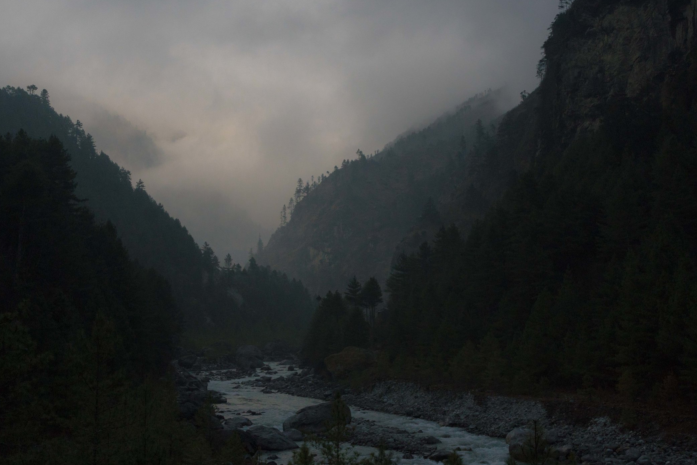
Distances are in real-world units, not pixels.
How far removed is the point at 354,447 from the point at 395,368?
90.6 feet

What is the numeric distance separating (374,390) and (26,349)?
51161 millimetres

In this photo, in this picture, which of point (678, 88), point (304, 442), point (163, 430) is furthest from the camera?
point (678, 88)

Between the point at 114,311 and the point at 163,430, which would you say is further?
the point at 114,311

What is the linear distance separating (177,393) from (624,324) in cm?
3887

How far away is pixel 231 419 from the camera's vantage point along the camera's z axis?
4363 centimetres

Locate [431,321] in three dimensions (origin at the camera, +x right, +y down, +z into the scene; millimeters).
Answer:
(10557, 11196, 62432)

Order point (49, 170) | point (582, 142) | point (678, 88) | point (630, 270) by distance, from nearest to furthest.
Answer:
point (630, 270)
point (49, 170)
point (678, 88)
point (582, 142)

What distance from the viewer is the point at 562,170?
68.2 meters

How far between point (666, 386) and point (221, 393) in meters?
54.0

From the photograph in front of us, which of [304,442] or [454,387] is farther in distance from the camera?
[454,387]

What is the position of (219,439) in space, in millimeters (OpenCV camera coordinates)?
(-8059, 12989, 31254)

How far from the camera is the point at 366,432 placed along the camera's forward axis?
4082 centimetres

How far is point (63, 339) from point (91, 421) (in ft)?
63.4

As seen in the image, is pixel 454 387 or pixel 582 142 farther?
pixel 582 142

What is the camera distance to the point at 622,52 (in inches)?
3060

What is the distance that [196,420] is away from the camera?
84.4 feet

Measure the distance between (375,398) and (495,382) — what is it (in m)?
17.3

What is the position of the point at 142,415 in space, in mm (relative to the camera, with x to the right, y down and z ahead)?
(-8775, 7787, 21159)

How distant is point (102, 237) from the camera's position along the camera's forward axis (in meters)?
60.1

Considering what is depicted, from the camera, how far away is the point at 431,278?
7649 cm

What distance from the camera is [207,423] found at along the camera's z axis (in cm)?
2686

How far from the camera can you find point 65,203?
5313 cm
